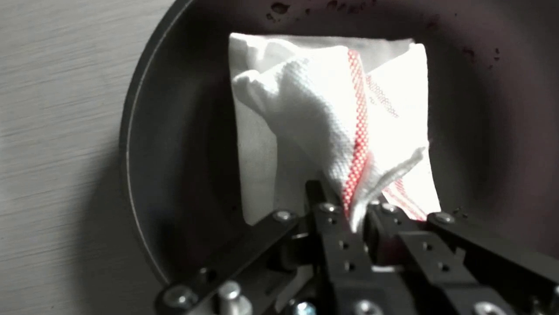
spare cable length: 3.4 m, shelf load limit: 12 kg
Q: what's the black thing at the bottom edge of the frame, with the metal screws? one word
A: gripper
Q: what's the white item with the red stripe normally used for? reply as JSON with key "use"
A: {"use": "wiping and drying"}
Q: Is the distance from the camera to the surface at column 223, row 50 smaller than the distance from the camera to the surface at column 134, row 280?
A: yes
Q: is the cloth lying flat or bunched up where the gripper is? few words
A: bunched up
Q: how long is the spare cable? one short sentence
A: The spare cable is 3.4 m long.
